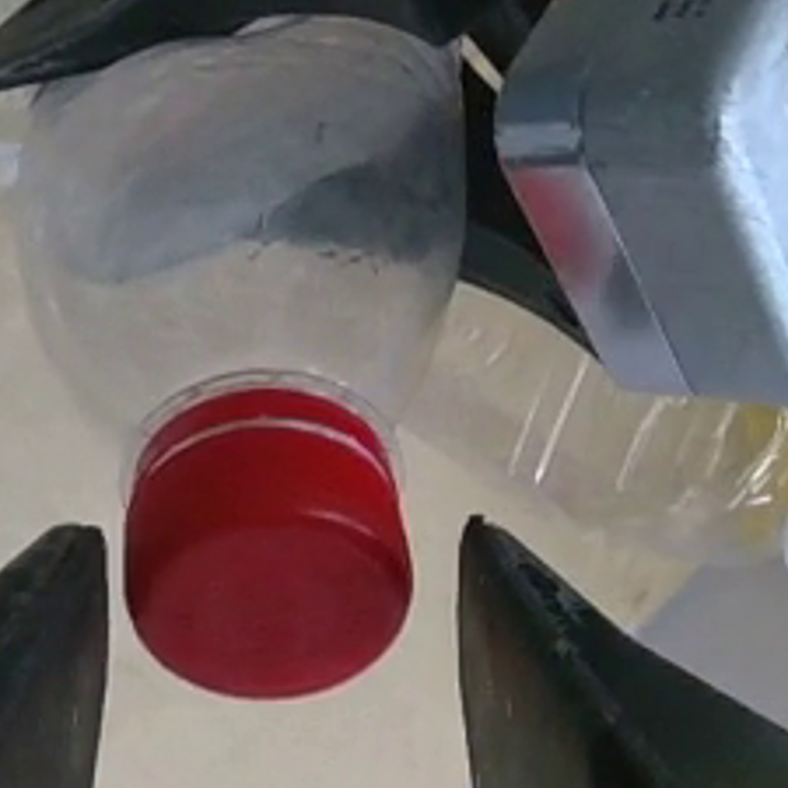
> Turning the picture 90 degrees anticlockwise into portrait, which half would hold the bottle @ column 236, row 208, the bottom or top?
bottom
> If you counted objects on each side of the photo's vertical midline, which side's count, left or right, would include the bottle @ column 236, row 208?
left
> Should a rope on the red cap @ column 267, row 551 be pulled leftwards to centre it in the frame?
no
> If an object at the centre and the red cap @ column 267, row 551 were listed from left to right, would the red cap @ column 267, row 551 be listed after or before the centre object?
before
